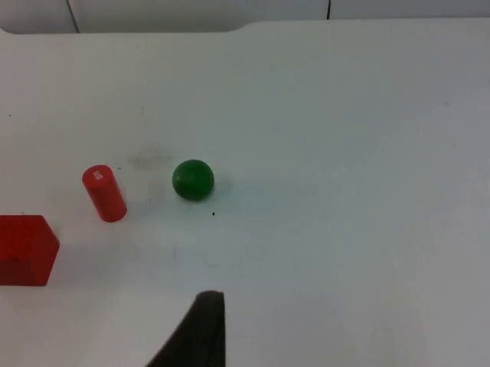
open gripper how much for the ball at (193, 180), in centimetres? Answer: I'd put it at 4.3 cm.
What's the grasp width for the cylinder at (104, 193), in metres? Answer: Approximately 0.028 m.
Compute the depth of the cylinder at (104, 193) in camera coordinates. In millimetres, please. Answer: Somewhere near 450 mm.
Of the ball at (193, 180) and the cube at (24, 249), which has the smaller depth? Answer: The cube.
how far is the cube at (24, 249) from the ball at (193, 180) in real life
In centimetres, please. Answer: About 16.6 cm apart.
